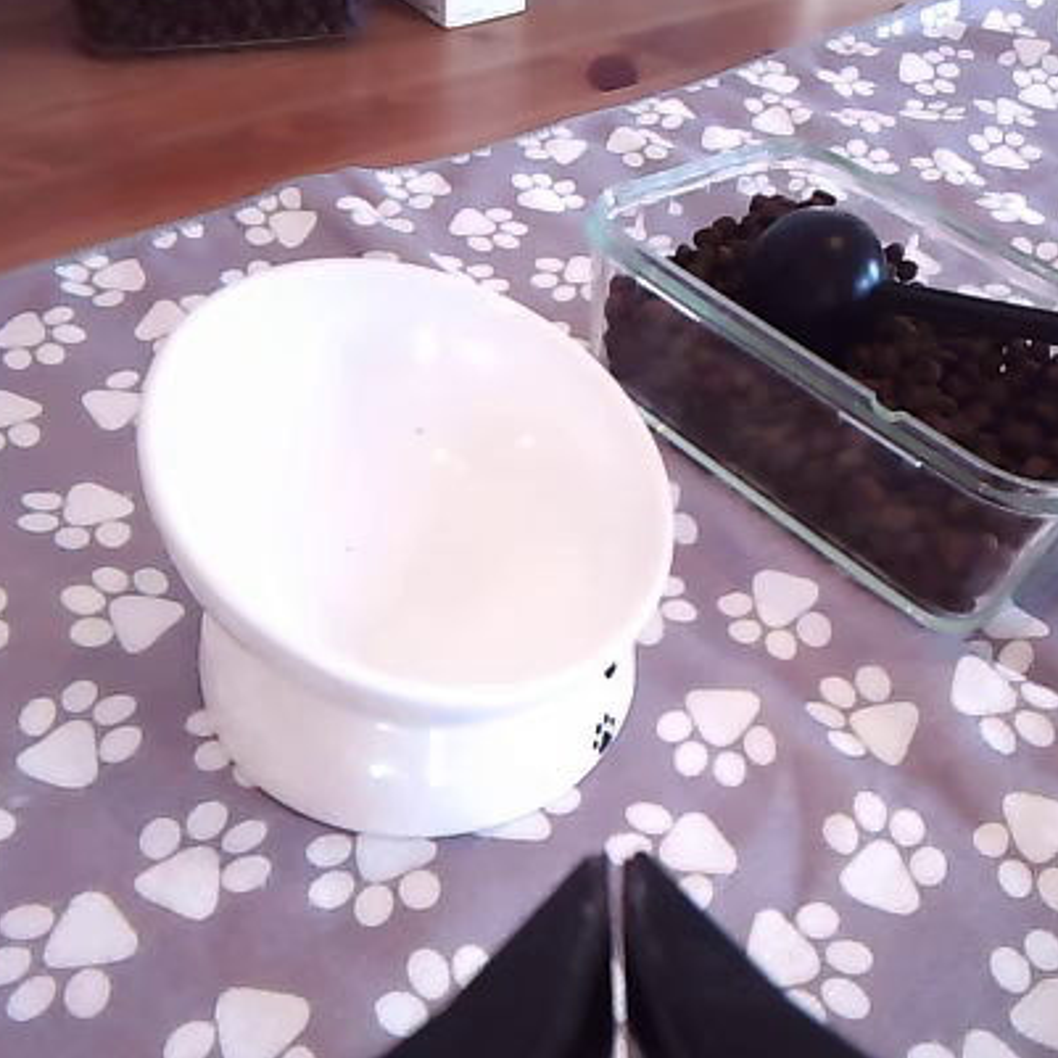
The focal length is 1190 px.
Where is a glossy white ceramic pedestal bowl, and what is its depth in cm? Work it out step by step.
Location: (404, 489)
Edges: (342, 260), (502, 823)
Span in the image = √((502 - 342)² + (823 - 260)²) = 585 px
Actual span ≈ 14.9 cm
Depth = focal length · actual span / span in the image = 1190 · 14.9 / 585 = 30.3 cm
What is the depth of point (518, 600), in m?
0.30
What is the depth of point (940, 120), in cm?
59.8
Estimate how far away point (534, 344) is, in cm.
32.5
